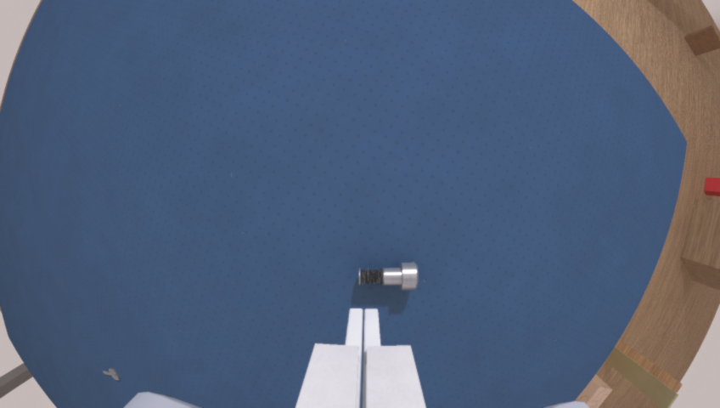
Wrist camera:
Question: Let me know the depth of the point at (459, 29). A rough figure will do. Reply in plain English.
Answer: About 17cm from the camera.

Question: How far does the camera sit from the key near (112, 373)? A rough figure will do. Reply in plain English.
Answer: 21cm, roughly.

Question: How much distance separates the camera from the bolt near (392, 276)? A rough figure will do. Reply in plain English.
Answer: Somewhere near 17cm.

